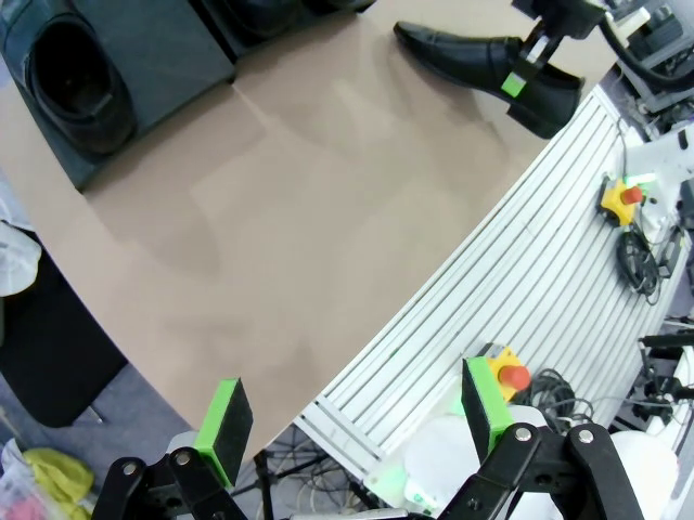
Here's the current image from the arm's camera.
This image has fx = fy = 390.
What distance is the point at x=286, y=299 from the camera at (metres)?

~0.434 m

How far into the scene is the point at x=194, y=169, counting from the camera (metres)?

~0.418 m

For this photo, is the point at x=511, y=356 or the point at x=688, y=236 closer to the camera?

the point at x=511, y=356

Depth-wise, the point at x=583, y=341 or the point at x=682, y=304: which comes first?

the point at x=583, y=341

If you stretched a string from the point at x=394, y=502 straight to the point at x=583, y=341, how long would it be (metres)?

~0.499 m

How far off is the point at x=394, y=502 from whoever took this picture (metres)?

~0.559 m

